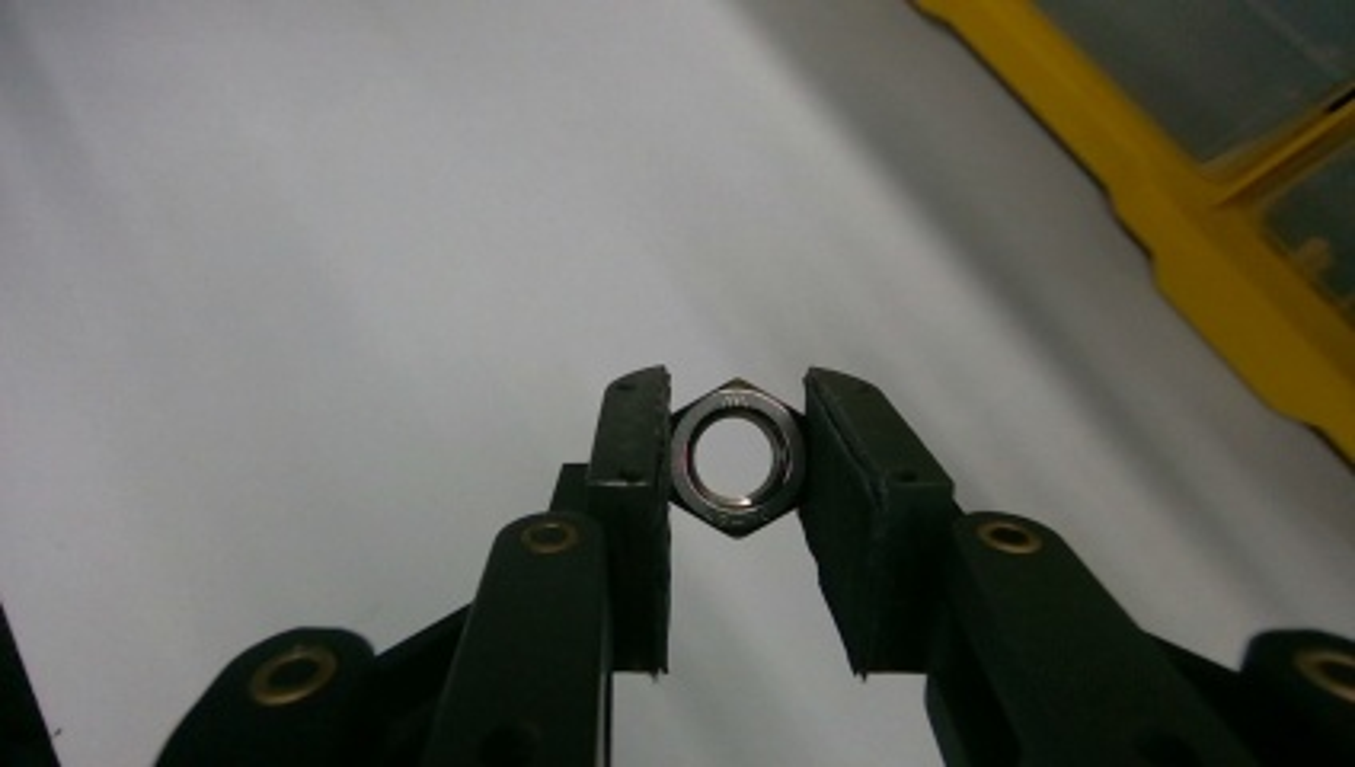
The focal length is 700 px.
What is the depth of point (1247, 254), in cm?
18.9
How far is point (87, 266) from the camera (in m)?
0.20
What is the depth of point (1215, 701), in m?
0.06
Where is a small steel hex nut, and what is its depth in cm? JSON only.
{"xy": [736, 516], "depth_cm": 9.4}
